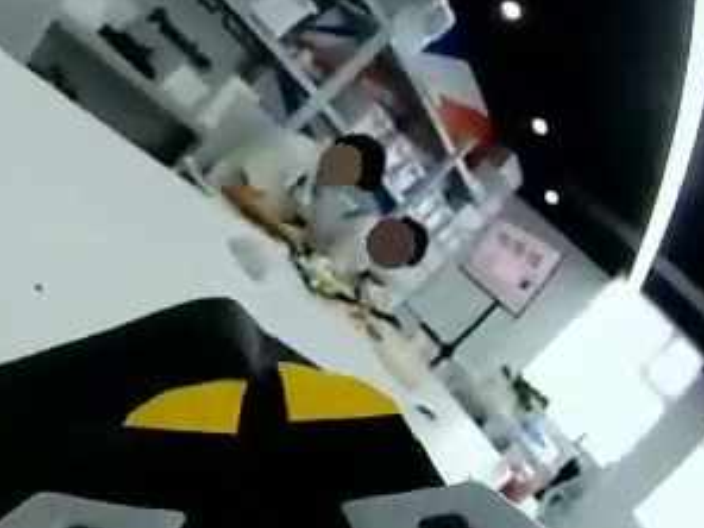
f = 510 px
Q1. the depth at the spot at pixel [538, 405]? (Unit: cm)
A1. 391.5 cm

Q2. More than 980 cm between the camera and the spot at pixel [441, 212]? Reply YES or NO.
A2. NO

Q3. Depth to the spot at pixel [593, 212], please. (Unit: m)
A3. 5.567 m

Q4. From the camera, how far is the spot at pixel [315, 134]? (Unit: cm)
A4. 361.2 cm

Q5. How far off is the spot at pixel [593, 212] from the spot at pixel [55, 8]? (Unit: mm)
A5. 5914 mm

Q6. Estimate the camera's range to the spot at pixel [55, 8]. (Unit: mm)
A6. 822 mm

